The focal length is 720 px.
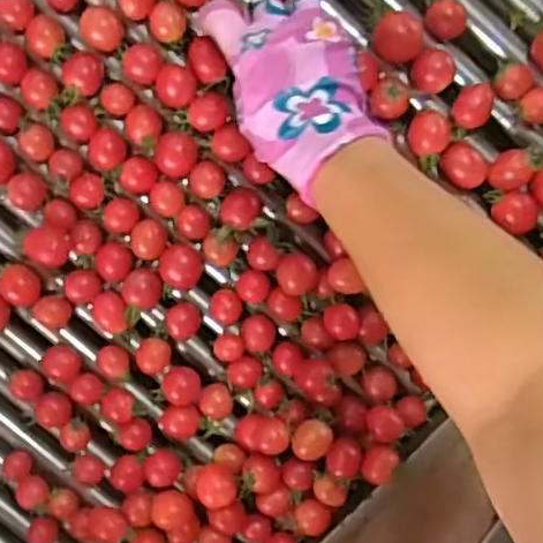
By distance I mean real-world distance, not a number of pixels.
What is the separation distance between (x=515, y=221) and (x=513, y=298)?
9.60 inches

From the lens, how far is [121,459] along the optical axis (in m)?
0.566

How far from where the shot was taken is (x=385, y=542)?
497 mm

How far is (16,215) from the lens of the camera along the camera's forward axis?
54.4cm

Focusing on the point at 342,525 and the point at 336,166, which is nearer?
the point at 336,166

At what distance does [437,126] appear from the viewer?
0.525 metres

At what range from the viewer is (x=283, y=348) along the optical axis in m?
0.559

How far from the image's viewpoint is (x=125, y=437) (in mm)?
562

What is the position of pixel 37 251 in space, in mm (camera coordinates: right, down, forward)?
(-175, -14, 527)

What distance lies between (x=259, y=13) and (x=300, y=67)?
52 millimetres

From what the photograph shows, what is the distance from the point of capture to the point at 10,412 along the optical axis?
573 mm

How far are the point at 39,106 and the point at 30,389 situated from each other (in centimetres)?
22.0

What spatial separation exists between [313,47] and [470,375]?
231 millimetres

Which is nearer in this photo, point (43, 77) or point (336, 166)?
point (336, 166)

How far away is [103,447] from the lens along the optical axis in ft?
1.905

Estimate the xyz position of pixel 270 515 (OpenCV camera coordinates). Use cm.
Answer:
(-0.1, 19.9, 57.2)

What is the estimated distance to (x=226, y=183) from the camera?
55.2 centimetres

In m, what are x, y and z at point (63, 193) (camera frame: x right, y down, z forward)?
(-0.158, -0.059, 0.540)

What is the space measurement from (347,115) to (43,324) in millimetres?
285
